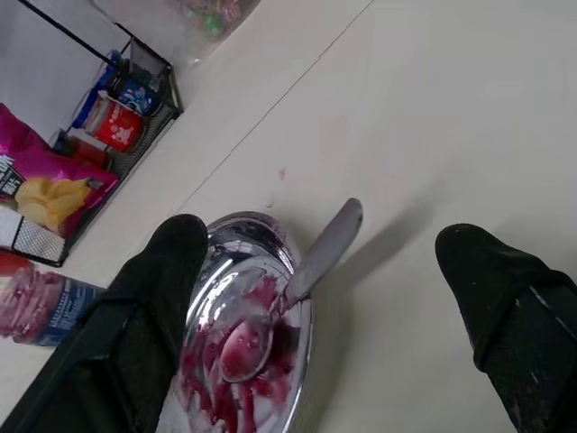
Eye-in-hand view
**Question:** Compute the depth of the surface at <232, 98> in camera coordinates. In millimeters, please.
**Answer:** approximately 356 mm

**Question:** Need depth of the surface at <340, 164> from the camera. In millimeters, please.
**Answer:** approximately 202 mm

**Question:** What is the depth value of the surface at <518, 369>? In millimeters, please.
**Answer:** approximately 68 mm

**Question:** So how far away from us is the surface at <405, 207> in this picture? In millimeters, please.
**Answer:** approximately 158 mm

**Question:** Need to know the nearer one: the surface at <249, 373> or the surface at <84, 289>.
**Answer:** the surface at <249, 373>

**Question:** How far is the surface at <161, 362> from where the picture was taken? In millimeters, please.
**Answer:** approximately 72 mm

